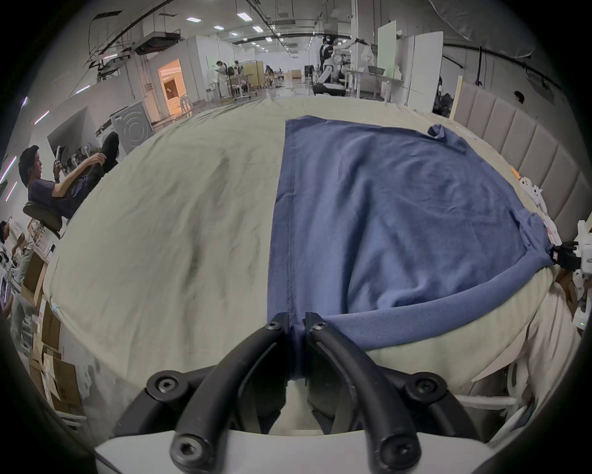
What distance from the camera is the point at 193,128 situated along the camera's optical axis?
1.644ft

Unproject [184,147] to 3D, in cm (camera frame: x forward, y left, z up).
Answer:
(36.5, 29.4, 23.9)

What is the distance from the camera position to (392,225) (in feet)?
0.559

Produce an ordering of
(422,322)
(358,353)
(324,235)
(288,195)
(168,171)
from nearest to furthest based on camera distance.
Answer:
1. (358,353)
2. (422,322)
3. (324,235)
4. (288,195)
5. (168,171)

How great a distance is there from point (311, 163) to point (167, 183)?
260mm

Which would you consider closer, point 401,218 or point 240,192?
point 401,218

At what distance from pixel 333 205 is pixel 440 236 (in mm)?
135

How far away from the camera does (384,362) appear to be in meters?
0.098

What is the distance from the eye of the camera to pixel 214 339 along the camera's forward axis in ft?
0.375

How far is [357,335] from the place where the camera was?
10.4 centimetres

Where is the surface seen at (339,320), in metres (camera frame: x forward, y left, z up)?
(0.107, -0.029, -0.056)

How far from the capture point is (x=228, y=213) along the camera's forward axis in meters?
0.197

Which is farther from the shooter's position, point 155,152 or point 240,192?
point 155,152

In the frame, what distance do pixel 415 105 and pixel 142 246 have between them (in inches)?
146.93

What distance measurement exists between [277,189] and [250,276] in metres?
0.121

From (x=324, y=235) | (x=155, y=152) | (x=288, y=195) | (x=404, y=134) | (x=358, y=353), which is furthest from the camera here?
(x=155, y=152)

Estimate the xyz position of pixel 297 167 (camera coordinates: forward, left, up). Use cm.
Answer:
(24.6, -0.2, 10.4)

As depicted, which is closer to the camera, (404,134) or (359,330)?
(359,330)

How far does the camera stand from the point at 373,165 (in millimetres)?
241

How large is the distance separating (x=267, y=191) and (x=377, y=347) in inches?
8.06

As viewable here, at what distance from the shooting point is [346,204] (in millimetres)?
187

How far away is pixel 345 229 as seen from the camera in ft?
0.545

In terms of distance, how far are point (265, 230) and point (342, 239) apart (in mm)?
77
